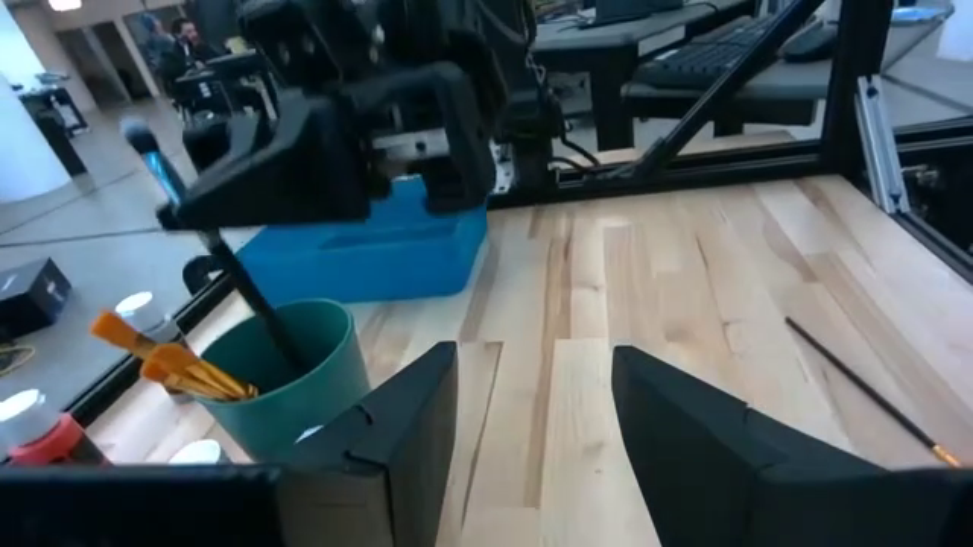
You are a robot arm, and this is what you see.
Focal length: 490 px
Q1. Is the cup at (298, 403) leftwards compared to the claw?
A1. Yes

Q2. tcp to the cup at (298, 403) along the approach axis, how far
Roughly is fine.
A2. 10 centimeters or so.

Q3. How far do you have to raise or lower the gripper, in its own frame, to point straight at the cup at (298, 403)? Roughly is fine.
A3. Shift 8 centimeters down.

